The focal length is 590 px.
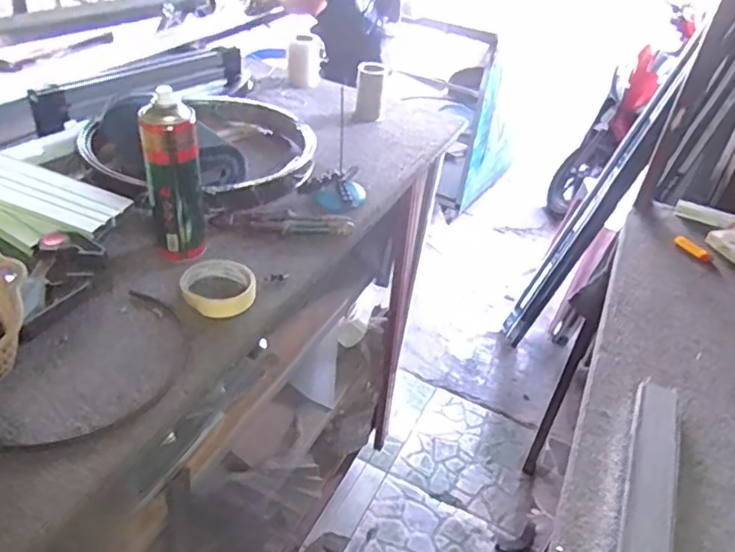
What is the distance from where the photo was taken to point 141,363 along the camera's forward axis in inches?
24.96

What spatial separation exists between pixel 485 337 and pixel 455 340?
0.130 meters

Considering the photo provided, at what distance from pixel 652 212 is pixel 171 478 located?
1040 mm

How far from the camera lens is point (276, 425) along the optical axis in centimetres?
116.1

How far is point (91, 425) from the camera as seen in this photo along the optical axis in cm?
57.1

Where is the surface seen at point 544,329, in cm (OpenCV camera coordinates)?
(69.1, 21.0, 229.9)

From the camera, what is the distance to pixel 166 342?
66.7 centimetres

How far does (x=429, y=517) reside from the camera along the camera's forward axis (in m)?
1.678

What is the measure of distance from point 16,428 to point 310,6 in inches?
51.08

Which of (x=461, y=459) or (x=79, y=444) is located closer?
(x=79, y=444)

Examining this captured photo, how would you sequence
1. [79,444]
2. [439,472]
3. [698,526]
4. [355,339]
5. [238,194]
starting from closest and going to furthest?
[79,444] → [698,526] → [238,194] → [355,339] → [439,472]

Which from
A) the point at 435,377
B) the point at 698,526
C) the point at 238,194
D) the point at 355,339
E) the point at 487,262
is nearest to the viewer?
the point at 698,526

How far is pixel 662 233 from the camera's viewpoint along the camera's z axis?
1.160m

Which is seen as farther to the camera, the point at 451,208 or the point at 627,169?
the point at 451,208

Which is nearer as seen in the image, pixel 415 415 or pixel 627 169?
pixel 627 169

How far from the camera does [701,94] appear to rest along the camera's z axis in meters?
1.374

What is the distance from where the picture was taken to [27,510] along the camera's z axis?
0.491 meters

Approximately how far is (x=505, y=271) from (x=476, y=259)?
0.148 meters

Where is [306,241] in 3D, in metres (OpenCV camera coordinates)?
(-0.089, -0.051, 0.854)

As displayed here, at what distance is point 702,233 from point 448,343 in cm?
119.7

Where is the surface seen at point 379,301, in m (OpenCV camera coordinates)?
(0.030, 0.065, 1.525)

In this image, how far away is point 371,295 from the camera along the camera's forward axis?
1510 mm

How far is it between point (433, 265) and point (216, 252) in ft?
6.170
